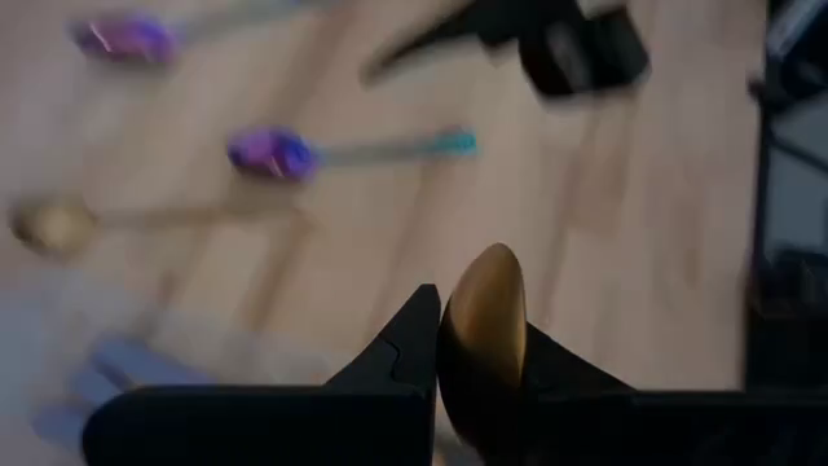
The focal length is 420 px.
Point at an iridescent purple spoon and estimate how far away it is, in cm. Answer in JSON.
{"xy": [268, 150], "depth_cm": 30.8}
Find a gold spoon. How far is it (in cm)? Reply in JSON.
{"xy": [56, 225], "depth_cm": 27.4}
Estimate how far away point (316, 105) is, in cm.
35.2
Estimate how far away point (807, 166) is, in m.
0.47
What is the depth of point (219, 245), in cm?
30.7
